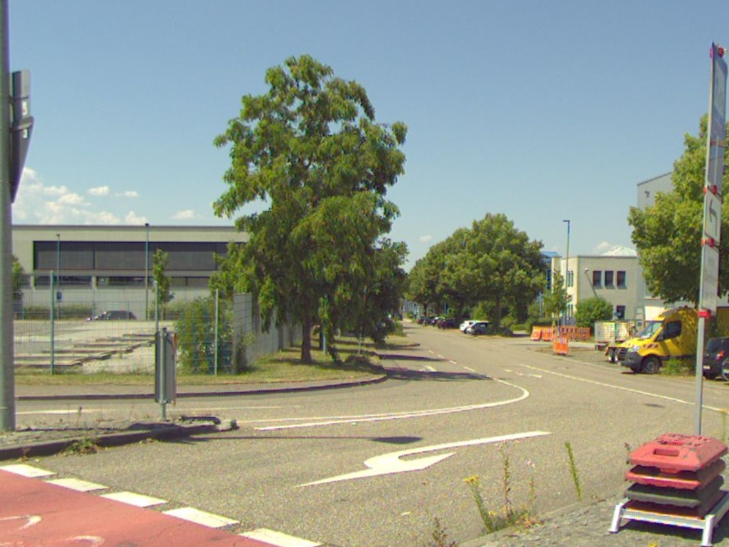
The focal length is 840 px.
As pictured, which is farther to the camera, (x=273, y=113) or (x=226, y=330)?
(x=273, y=113)

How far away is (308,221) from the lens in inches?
937

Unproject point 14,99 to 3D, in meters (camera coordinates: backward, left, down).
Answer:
(-7.94, 3.26, -1.55)

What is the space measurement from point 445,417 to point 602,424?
201cm

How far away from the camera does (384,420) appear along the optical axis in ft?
33.6

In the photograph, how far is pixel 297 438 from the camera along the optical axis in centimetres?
831

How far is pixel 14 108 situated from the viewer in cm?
785

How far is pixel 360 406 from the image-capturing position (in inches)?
478

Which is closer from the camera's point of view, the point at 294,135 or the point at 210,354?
the point at 210,354

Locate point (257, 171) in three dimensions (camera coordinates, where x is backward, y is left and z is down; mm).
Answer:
(-23887, 3006, -2765)

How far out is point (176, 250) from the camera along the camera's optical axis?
80.1 meters

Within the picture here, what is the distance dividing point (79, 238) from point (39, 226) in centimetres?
388

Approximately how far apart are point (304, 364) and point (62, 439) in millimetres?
14488

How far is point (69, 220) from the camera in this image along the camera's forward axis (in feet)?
262

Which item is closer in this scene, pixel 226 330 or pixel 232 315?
pixel 232 315

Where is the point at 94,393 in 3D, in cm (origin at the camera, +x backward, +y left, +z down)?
(-1421, 455, 194)

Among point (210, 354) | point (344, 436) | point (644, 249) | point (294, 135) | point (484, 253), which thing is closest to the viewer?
point (344, 436)

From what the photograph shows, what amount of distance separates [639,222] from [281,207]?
15.1 meters

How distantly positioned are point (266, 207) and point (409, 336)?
34165mm

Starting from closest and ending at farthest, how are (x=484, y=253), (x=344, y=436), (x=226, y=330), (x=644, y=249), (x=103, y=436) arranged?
(x=103, y=436)
(x=344, y=436)
(x=226, y=330)
(x=644, y=249)
(x=484, y=253)

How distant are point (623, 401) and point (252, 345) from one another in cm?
1374

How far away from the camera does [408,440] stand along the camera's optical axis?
836 centimetres

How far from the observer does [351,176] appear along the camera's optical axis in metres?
26.0
